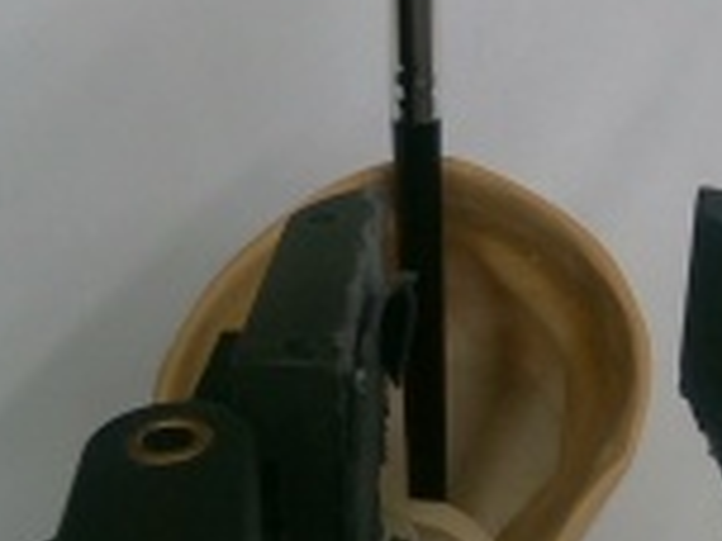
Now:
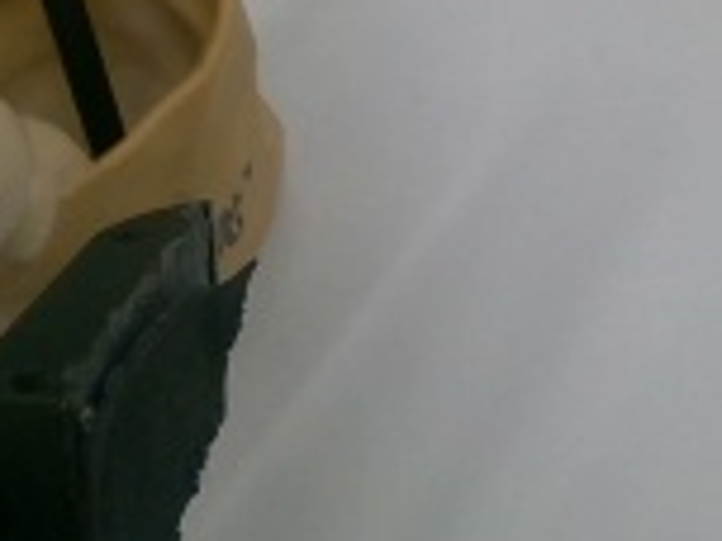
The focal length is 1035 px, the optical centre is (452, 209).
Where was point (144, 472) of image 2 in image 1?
on the gripper
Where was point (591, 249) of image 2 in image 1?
out of view
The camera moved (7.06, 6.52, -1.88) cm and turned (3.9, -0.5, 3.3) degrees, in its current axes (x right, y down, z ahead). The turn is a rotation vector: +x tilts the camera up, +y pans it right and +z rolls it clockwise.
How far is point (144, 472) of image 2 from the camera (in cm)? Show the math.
Same point in image 1: it moves with the camera, so can't triangulate
Estimated depth ≈ 7.9 cm
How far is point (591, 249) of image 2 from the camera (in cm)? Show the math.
Same point in image 1: out of view, so can't triangulate
Estimated depth ≈ 24.2 cm
